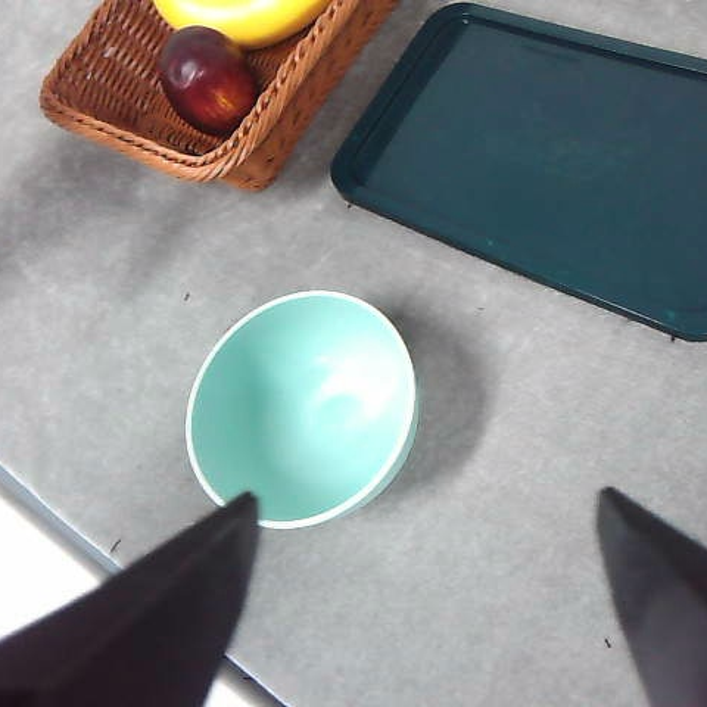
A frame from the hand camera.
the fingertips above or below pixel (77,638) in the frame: above
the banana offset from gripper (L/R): 0.12m left
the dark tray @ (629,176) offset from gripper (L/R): 0.12m right
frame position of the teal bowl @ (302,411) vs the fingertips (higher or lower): higher
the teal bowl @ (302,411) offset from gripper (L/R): 0.07m left
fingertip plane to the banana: 0.40m
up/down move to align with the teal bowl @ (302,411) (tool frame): 0.10m down
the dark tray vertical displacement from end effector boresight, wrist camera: 0.03m up
